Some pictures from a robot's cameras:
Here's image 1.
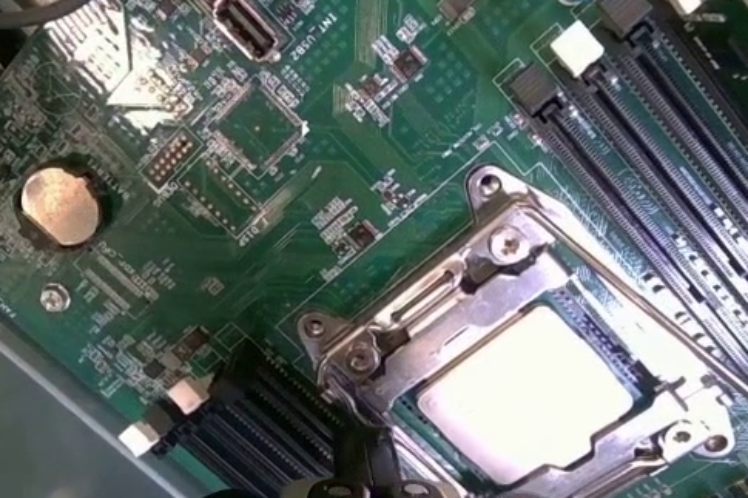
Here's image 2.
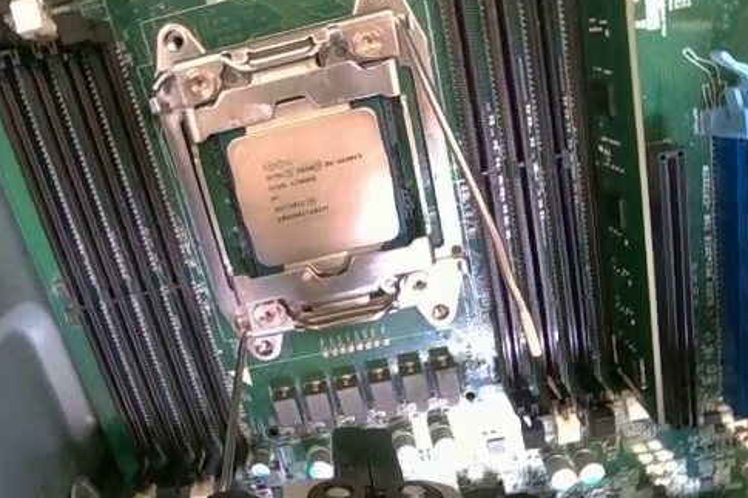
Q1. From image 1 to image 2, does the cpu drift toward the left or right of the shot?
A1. left

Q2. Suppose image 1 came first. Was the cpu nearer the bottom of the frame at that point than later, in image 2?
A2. yes

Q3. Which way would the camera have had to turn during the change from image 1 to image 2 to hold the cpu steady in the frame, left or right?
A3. left

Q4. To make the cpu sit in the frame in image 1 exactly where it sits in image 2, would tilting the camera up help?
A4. no

